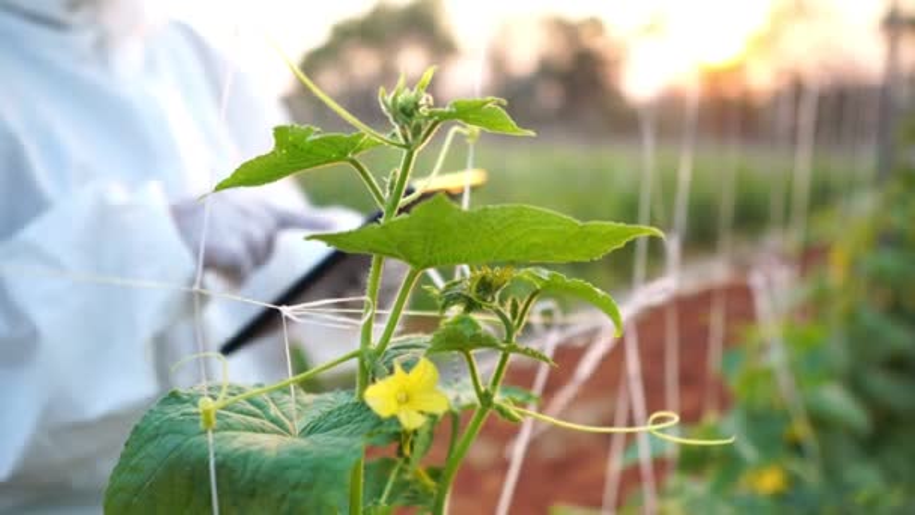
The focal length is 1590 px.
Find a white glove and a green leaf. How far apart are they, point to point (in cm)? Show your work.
White glove: at (241, 229), depth: about 131.2 cm
Green leaf: at (486, 237), depth: about 72.6 cm
Offset in the image plane: about 19.2 cm
Depth offset = 131.2 - 72.6 = 58.6 cm
Distance = sqrt(offset in the image plane^2 + depth offset^2) = sqrt(19.2^2 + 58.6^2) = 61.7 cm
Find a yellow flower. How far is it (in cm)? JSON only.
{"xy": [408, 395], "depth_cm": 72.8}
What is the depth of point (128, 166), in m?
1.436
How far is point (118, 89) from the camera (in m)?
1.434
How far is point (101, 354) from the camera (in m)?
1.290
